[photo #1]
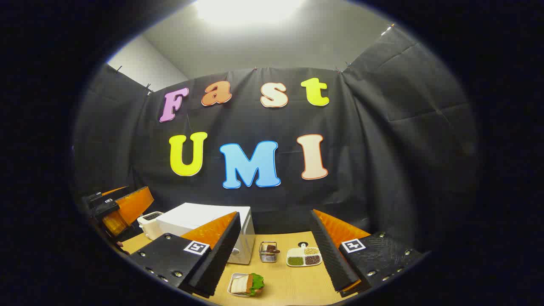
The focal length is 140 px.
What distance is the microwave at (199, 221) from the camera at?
Its depth is about 44.7 cm.
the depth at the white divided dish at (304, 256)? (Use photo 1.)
The white divided dish at (304, 256) sits about 43.6 cm away.
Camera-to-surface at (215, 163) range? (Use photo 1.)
Approximately 77.5 cm.
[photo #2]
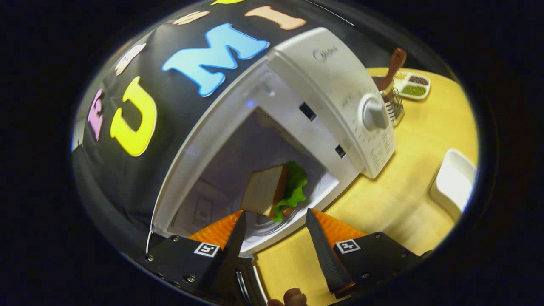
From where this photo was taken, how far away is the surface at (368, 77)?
Close to 9.7 cm.
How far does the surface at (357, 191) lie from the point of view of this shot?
Roughly 20.8 cm from the viewpoint.
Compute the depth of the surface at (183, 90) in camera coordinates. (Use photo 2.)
34.0 cm or so.
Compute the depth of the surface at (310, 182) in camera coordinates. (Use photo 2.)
Its depth is about 24.7 cm.
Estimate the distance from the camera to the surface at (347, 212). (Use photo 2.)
The depth is 19.7 cm.
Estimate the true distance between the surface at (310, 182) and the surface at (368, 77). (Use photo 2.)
It's about 21.8 cm.
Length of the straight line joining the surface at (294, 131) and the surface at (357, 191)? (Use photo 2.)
Estimated: 18.3 cm.
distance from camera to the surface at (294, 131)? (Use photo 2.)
The camera is 13.7 cm from the surface at (294, 131).
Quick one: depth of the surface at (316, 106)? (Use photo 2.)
Estimated at 11.7 cm.
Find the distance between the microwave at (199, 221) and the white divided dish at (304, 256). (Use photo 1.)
Looks like 48.9 cm.
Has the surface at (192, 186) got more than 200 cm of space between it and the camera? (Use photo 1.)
No.
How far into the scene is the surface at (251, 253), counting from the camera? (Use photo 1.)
About 51.3 cm.
